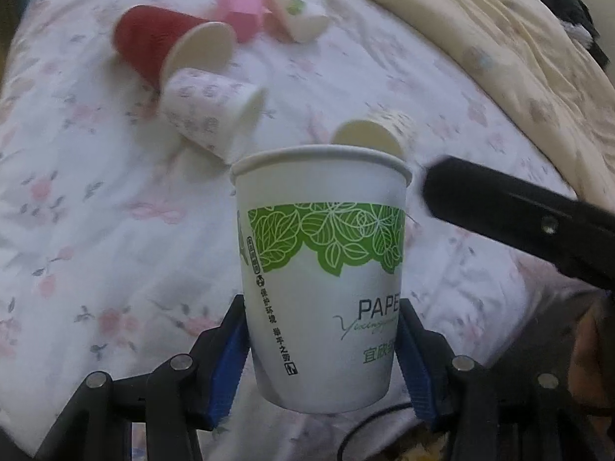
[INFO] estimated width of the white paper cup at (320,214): 0.05 metres
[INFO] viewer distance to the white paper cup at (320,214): 0.09 metres
